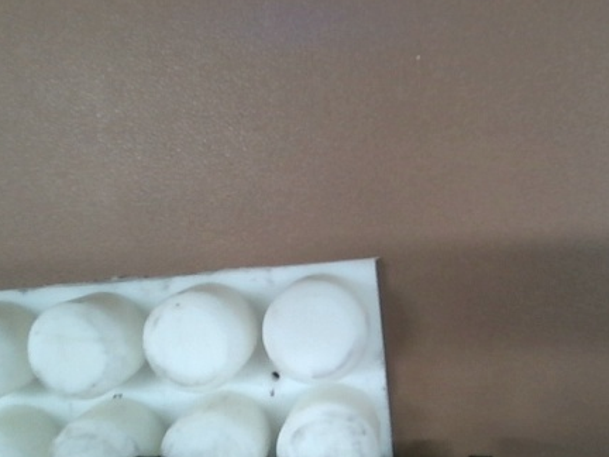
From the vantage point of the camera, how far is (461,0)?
0.486ft

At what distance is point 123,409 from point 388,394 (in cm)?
7.6

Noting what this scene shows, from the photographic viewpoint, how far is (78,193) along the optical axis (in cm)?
16.7

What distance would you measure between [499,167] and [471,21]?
4.0cm

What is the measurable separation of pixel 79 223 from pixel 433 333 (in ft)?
0.356

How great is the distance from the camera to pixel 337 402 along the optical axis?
0.471 ft

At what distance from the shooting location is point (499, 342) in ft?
0.493

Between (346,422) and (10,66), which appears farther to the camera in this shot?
(10,66)

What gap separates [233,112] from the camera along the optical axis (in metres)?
0.159

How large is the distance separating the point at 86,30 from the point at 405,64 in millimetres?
90

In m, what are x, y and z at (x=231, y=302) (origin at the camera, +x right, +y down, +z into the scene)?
(-0.019, 0.020, 0.148)

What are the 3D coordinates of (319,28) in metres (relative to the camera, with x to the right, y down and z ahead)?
(0.004, -0.054, 0.154)

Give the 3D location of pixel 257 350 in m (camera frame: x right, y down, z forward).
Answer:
(-0.014, 0.036, 0.158)

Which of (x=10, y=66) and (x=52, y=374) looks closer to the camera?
(x=52, y=374)

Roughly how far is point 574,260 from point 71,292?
0.146 metres

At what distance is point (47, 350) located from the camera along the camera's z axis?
0.147 m

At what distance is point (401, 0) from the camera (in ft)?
0.494

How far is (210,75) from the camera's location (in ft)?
0.523

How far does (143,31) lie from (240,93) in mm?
32

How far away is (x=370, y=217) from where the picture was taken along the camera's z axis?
6.08 inches
